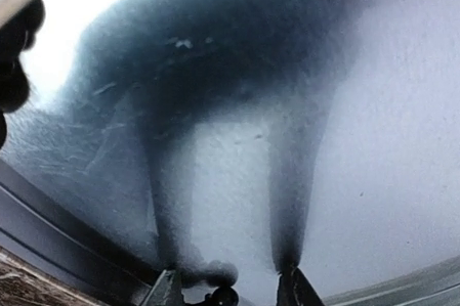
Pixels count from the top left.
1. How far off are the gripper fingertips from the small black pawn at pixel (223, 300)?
0.009m
